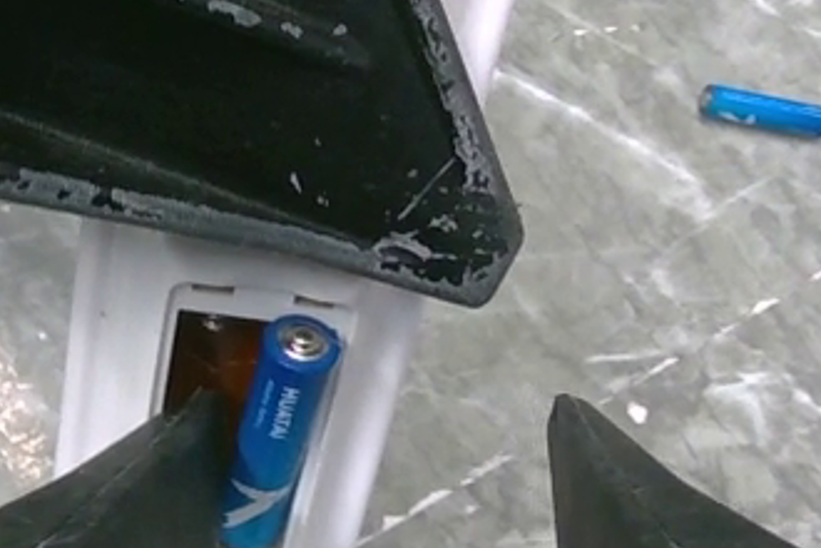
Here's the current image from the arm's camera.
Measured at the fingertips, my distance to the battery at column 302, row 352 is 26 millimeters.
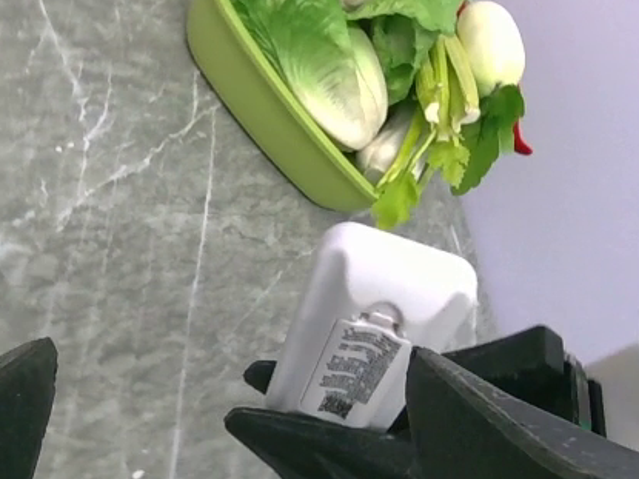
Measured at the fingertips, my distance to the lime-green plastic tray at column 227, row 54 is 386 millimeters.
